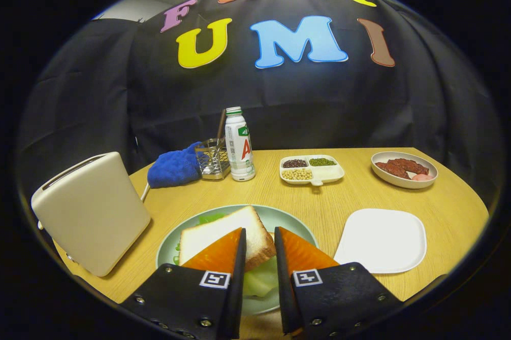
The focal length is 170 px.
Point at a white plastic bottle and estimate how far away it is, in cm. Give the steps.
Pixel: (240, 145)
Edge pixels: (226, 146), (250, 142)
Apparent size = sqrt((250 - 226)^2 + (146 - 142)^2) = 24 px
True size ≈ 5.9 cm
Distance = focal length * true size / apparent size = 170 * 5.9 / 24 = 41.8 cm
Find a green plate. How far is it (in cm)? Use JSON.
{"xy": [286, 219], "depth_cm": 22.3}
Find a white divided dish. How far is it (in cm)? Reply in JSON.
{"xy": [312, 170], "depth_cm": 40.1}
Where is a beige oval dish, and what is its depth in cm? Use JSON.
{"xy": [404, 169], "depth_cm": 31.0}
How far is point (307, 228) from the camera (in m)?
0.19
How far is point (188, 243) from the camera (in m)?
0.15
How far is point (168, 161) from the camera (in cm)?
43.9
